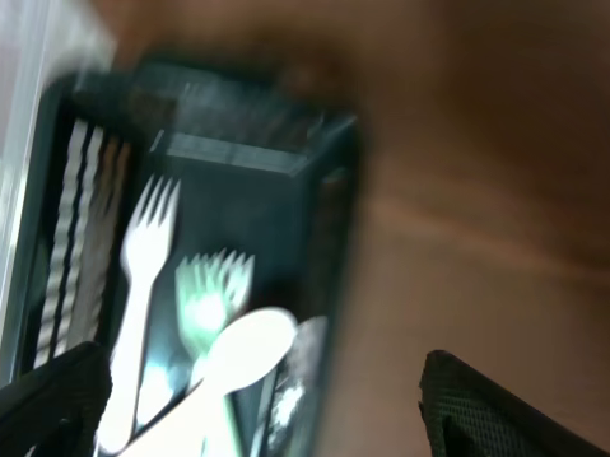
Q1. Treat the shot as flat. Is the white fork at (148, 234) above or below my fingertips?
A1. In the shot, the white fork at (148, 234) is above the fingertips.

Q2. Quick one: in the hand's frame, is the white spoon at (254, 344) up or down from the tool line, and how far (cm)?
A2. Shift 7.6 cm down.

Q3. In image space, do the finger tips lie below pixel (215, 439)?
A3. No.

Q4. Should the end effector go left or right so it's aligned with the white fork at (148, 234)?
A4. Easy: left.

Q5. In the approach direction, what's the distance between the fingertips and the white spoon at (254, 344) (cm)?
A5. 10.1 cm in the pointing direction.

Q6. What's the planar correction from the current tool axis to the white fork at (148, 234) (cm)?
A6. It's 6.5 cm left and 3.0 cm down.

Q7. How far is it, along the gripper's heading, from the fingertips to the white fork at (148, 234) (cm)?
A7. 13.8 cm in the pointing direction.

